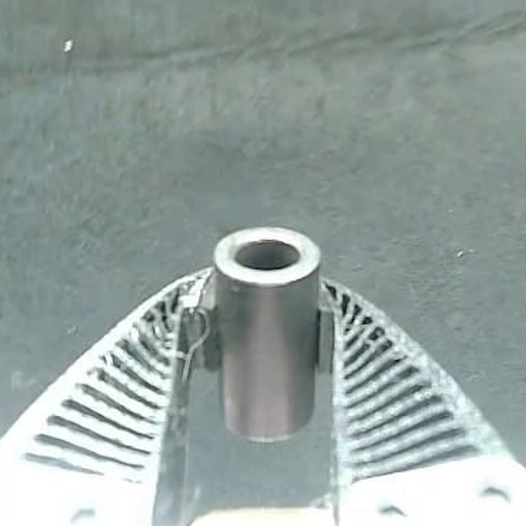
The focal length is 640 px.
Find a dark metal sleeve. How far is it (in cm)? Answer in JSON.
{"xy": [264, 327], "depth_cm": 11.8}
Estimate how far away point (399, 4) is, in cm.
32.5
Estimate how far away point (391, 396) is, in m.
0.10
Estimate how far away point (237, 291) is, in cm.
11.6
